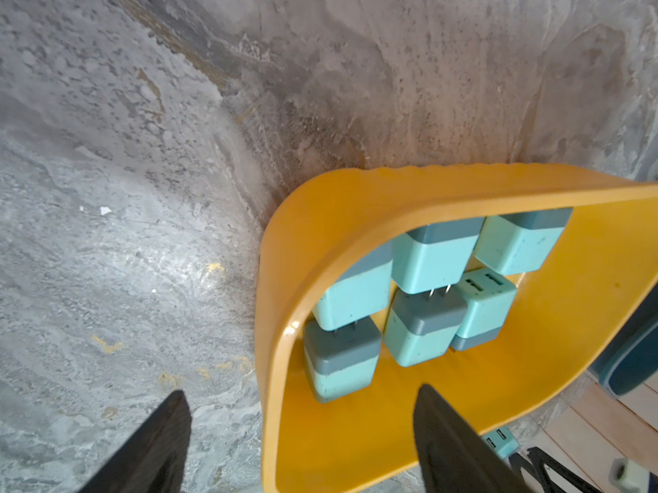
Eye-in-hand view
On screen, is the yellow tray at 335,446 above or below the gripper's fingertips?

The yellow tray at 335,446 appears below the gripper's fingertips in the picture.

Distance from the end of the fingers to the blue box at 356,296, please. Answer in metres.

Measured from the fingertips, the blue box at 356,296 is 0.061 m away.

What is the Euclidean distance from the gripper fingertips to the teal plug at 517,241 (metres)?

Measured from the fingertips, the teal plug at 517,241 is 0.155 m away.

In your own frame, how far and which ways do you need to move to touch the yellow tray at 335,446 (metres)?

For the jaws to reach the yellow tray, they need to travel 0.018 m right, 0.088 m down and 0.036 m forward.

